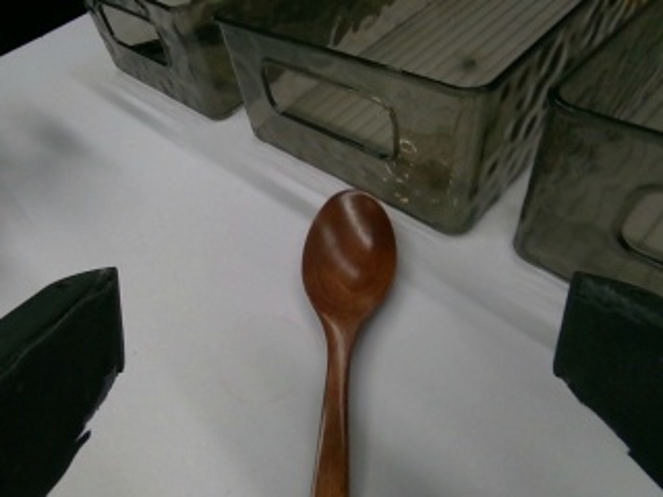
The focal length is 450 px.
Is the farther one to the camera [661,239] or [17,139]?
[17,139]

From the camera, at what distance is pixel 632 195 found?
0.146 m

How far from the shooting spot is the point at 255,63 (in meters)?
0.220

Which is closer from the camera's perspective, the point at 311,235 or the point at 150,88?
the point at 311,235

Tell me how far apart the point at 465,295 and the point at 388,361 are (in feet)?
0.141

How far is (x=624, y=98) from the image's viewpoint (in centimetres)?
21.7

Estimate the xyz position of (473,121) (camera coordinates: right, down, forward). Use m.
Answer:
(0.050, -0.045, 0.164)

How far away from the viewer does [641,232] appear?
0.161 metres

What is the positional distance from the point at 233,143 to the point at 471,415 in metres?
0.202

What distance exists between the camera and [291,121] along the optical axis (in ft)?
0.768

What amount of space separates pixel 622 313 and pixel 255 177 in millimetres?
206

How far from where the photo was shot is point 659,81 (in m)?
0.258

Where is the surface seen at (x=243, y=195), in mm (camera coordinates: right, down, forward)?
(-49, -29, 247)

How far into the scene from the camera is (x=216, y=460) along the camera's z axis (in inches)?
6.41

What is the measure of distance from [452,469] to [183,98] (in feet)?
0.912

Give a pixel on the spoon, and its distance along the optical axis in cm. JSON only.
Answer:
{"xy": [344, 311], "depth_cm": 18.2}

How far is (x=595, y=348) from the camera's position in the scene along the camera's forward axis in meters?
0.082

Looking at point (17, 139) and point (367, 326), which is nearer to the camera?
point (367, 326)
